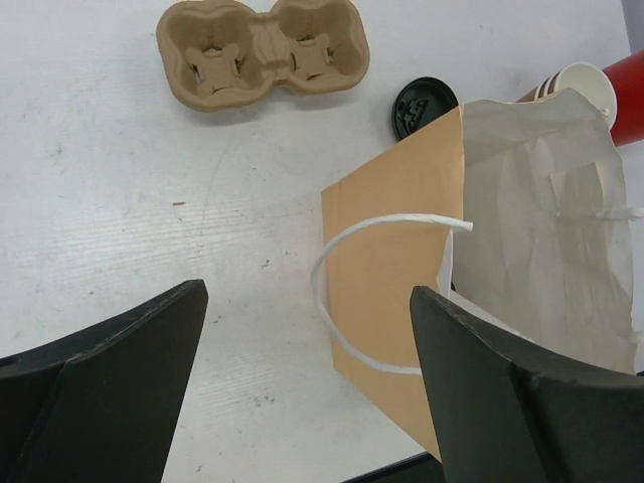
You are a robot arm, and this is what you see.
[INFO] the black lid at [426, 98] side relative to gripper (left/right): Right
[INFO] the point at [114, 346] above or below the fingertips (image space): Below
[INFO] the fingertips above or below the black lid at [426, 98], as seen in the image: Below
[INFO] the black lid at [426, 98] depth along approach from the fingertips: 14.7 inches
